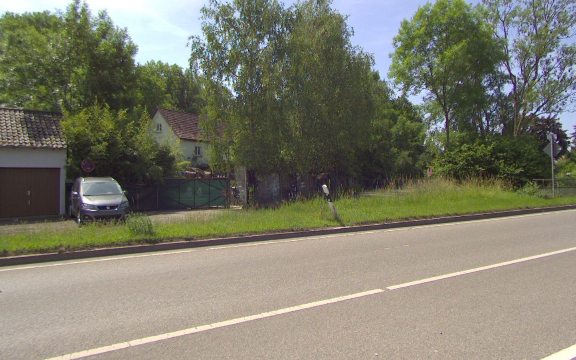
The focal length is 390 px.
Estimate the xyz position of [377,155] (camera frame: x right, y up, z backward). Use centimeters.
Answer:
(1076, 285, -4843)

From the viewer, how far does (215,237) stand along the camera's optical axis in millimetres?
8122

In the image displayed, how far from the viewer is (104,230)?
7674 mm

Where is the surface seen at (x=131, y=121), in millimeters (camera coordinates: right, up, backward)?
(-8786, 3127, -21455)

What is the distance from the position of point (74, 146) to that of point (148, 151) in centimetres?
348

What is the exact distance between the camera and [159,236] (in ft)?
25.0

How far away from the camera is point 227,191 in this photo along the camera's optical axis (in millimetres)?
22233

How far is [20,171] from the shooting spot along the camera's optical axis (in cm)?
1653

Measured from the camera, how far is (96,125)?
1856cm

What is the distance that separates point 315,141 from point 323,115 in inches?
63.7

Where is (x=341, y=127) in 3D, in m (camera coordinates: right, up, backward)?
(2.81, 2.72, -21.23)

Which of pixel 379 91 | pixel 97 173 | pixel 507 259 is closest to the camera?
pixel 507 259

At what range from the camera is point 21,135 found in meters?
16.7

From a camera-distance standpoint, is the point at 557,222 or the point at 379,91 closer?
the point at 557,222

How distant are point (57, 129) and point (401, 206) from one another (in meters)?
16.0

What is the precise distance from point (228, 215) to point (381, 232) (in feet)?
12.8

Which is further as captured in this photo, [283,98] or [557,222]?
[283,98]

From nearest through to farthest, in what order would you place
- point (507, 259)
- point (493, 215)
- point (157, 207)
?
1. point (507, 259)
2. point (493, 215)
3. point (157, 207)

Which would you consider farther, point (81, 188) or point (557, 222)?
point (81, 188)

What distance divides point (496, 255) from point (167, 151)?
1725 cm

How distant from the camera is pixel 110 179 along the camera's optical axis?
15.6 metres

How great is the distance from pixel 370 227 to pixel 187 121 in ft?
131

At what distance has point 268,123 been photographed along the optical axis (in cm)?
1927
